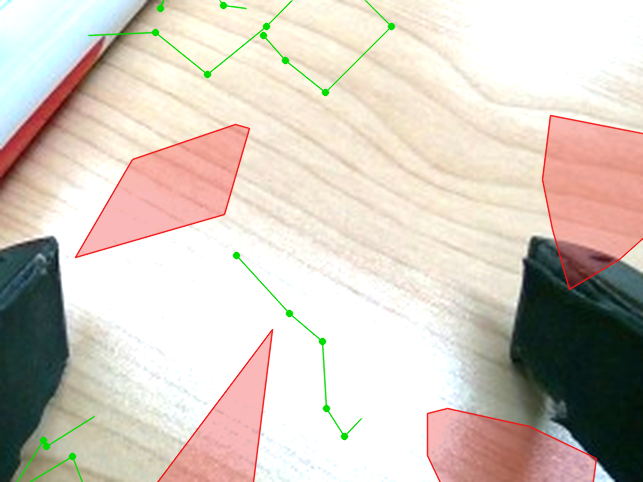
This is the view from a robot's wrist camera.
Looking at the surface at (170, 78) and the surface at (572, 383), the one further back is the surface at (170, 78).
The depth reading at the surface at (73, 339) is 100 millimeters.
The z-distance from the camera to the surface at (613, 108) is 141 millimeters.
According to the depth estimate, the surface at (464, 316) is 112 millimeters from the camera.
